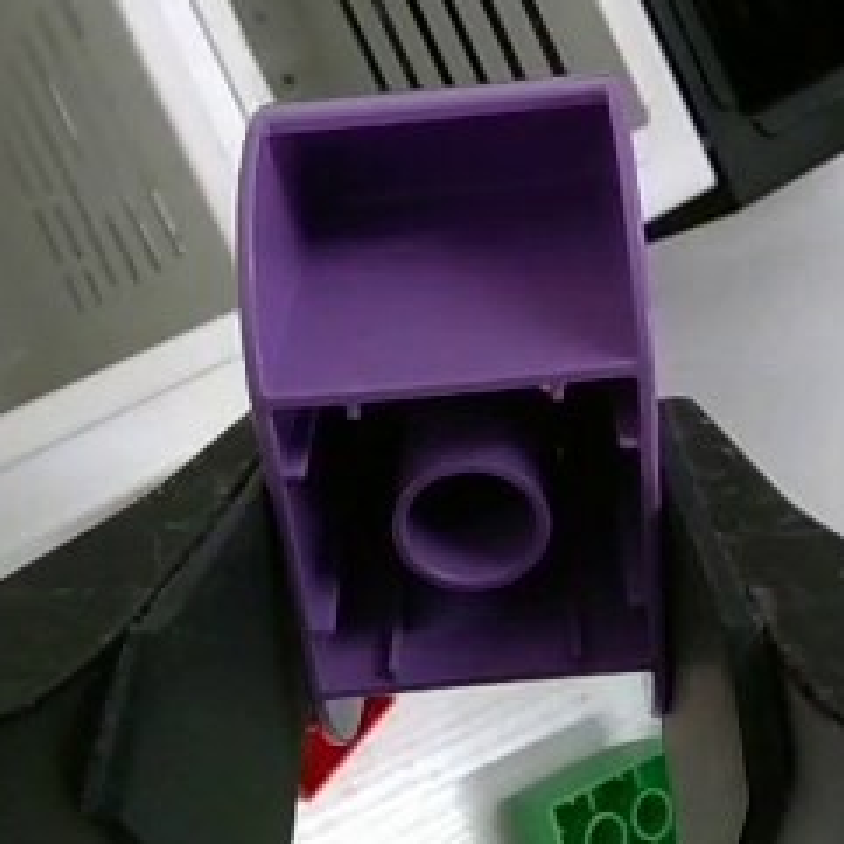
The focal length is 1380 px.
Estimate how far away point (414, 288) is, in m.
0.119
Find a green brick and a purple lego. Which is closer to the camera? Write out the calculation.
Green brick: at (590, 828), depth ≈ 35.2 cm
Purple lego: at (443, 295), depth ≈ 11.9 cm
Depths: 11.9 < 35.2
Closer: purple lego
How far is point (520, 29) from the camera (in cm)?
28.5
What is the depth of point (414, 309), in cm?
11.8
